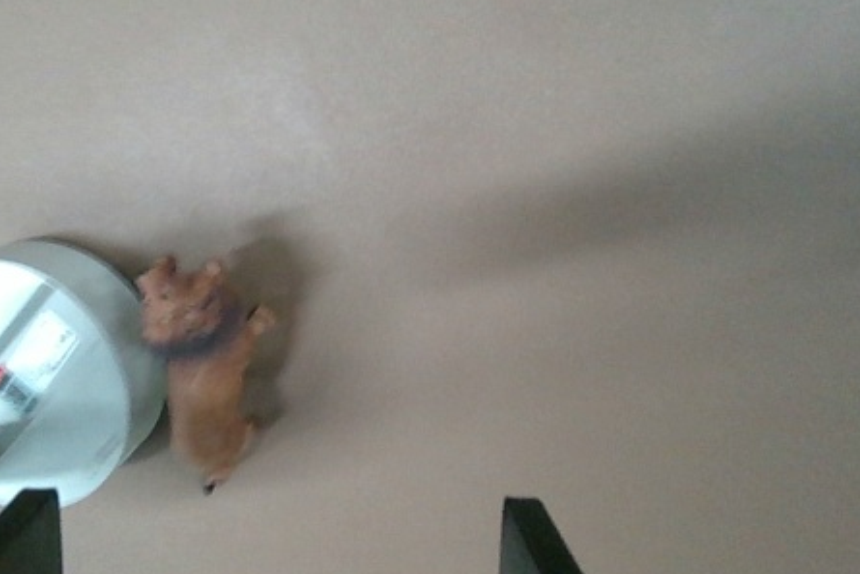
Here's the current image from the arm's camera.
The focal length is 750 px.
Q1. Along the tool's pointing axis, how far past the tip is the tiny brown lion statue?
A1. 10.0 centimeters

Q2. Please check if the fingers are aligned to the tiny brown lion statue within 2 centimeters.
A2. nope

